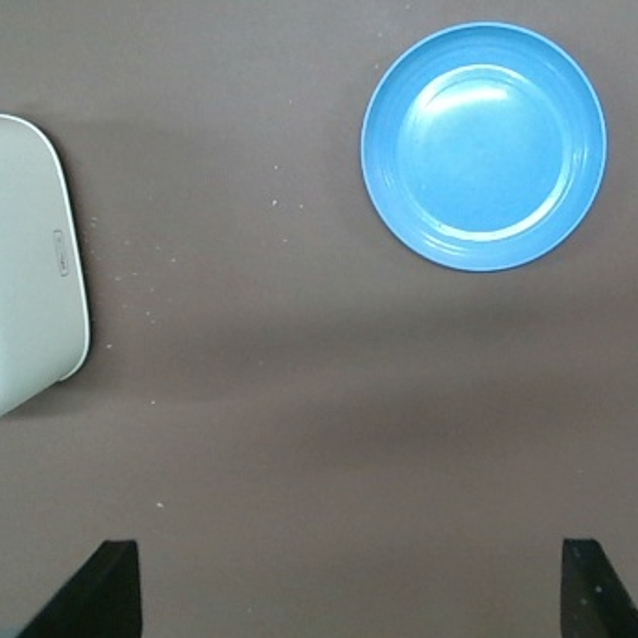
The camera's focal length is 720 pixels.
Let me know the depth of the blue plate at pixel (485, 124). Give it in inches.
23 in, roughly.
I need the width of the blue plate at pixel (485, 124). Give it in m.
I'd say 0.20 m.
